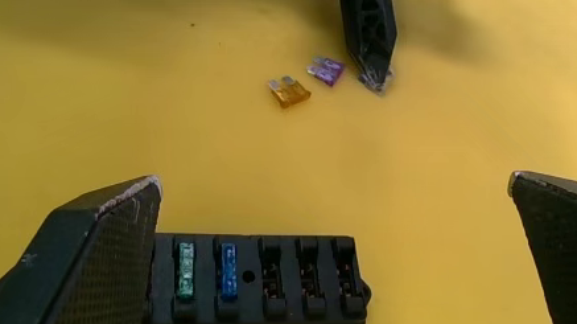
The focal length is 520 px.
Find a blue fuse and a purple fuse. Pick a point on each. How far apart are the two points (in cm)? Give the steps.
Blue fuse: at (227, 250), depth ≈ 18.4 cm
Purple fuse: at (326, 69), depth ≈ 28.8 cm
Gap across the image ≈ 9.0 cm
Depth gap = 28.8 − 18.4 = 10.4 cm
Total distance = √(gap across the image² + depth gap²) = √(9.0² + 10.4²) = 13.8 cm
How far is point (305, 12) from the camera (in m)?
0.31
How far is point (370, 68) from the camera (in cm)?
29.4
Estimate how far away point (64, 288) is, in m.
0.06
